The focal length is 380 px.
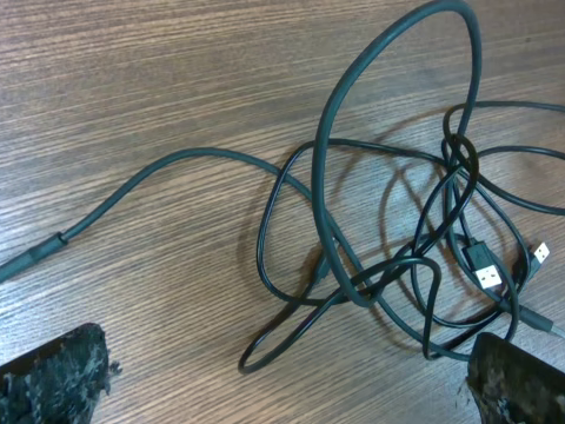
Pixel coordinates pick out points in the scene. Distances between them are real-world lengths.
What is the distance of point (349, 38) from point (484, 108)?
11.1 centimetres

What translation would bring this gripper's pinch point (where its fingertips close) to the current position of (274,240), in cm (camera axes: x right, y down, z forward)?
(-0.6, -1.8, 11.4)

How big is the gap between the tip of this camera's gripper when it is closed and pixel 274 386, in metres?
0.13

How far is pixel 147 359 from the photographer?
186 millimetres

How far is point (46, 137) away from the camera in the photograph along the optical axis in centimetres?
17.6

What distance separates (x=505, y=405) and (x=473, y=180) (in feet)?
0.54

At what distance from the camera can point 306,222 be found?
21.5cm

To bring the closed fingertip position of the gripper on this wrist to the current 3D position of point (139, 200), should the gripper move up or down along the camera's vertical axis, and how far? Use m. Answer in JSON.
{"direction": "up", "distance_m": 0.039}

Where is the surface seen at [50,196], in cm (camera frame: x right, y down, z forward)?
(-10.6, -0.7, 17.5)

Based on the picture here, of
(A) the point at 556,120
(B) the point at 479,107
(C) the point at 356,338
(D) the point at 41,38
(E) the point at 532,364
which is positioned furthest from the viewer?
(A) the point at 556,120

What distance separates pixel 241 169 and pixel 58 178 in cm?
8.6

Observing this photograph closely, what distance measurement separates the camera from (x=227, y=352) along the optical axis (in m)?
0.20

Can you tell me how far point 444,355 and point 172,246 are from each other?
180 mm

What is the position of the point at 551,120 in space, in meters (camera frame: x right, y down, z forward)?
(0.205, -0.070, 0.282)

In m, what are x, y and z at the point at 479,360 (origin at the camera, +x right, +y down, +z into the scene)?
(0.048, 0.036, 0.091)

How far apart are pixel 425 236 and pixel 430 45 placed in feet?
0.41

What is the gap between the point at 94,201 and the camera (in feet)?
0.59

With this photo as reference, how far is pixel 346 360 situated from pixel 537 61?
0.26 meters

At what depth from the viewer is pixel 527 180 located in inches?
10.70

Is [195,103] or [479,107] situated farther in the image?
[479,107]

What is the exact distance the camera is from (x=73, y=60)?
0.18 m

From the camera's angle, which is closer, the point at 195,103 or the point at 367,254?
the point at 195,103

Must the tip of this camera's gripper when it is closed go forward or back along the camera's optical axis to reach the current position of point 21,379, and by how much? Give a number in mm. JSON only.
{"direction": "back", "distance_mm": 27}

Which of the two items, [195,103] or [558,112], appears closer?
[195,103]

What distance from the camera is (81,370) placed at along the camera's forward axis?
85 millimetres

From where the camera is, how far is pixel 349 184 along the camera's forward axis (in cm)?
22.4

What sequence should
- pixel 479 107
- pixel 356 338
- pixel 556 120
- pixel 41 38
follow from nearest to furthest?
pixel 41 38 < pixel 356 338 < pixel 479 107 < pixel 556 120
